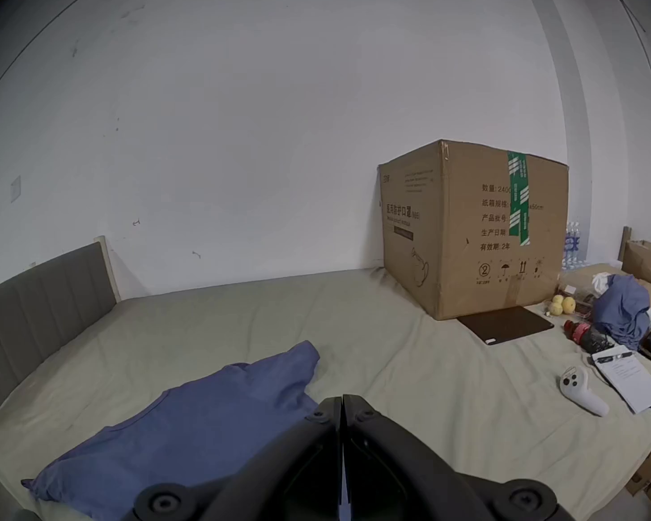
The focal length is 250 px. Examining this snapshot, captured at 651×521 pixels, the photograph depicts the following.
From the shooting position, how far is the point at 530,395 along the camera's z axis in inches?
12.80

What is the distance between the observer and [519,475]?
192 mm

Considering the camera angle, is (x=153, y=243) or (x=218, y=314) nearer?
(x=218, y=314)

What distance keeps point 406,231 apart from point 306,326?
0.484 m

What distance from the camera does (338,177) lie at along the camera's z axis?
3.768 ft

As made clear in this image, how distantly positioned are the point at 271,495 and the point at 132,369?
0.752 metres

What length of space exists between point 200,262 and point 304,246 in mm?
534

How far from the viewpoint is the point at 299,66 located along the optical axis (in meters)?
0.996

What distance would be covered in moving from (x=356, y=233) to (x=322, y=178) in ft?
1.013

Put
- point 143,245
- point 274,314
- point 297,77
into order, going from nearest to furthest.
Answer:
point 274,314 < point 297,77 < point 143,245

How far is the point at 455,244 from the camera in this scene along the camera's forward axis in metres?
0.616

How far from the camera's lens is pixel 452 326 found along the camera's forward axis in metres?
0.622

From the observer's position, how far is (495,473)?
0.211m

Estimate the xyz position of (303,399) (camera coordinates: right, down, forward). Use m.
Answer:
(-0.045, 0.256, 0.425)

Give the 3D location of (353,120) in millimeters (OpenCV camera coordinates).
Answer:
(119, -661, 1083)

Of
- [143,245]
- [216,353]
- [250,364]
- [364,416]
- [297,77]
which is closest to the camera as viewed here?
[364,416]

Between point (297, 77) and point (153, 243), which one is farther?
point (153, 243)

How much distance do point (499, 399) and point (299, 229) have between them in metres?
1.037

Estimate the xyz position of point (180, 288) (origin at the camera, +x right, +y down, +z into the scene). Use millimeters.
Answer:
(-774, 130, 1214)

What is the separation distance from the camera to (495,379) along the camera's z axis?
1.288 ft

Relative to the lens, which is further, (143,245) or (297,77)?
(143,245)

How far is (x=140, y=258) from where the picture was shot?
115.1cm

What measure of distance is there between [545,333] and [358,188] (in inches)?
37.86
